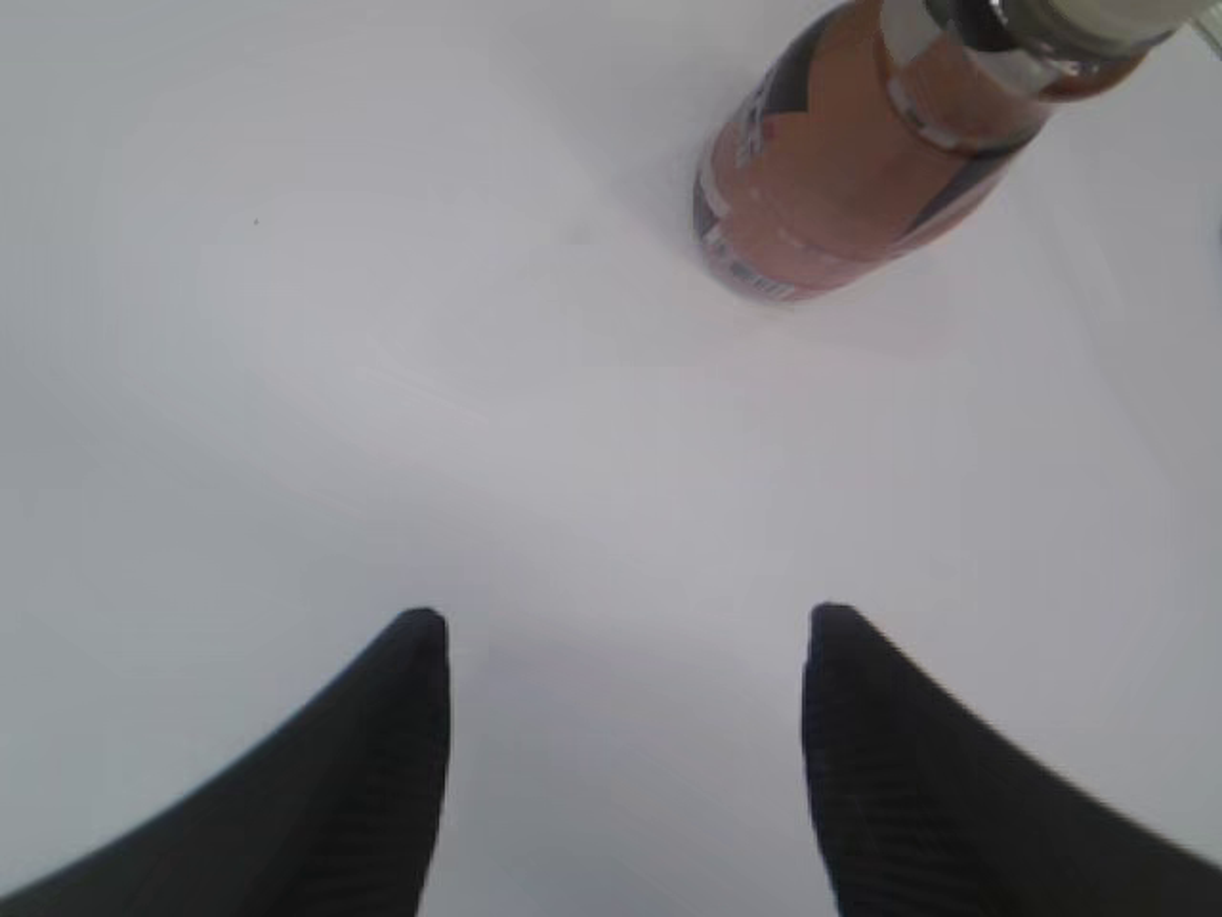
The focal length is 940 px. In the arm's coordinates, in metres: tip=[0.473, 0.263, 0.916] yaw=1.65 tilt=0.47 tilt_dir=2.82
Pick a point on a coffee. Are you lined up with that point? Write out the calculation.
Coffee: at (898, 144)
Spot straight below the gripper: (522, 571)
Error right in the image ~ 0.061 m
Error up in the image ~ 0.090 m
Image right, in the arm's axes = (cos(yaw), sin(yaw)) = (cos(1.65), sin(1.65)) = (-0.079, 0.997)
Image up, in the arm's axes = (-sin(yaw), cos(yaw)) = (-0.997, -0.079)
Move = error right * image right + error up * image up = 0.061 * (-0.079, 0.997) + 0.090 * (-0.997, -0.079) = (-0.095, 0.054) m
Goal = tip + move = (0.473, 0.263) + (-0.095, 0.054) = (0.378, 0.317) m
Distance to move = sqrt((-0.095)**2 + 0.054**2) = 0.109 m
Lined up (within 0.02 m)? 0.109 >= 0.02, so no
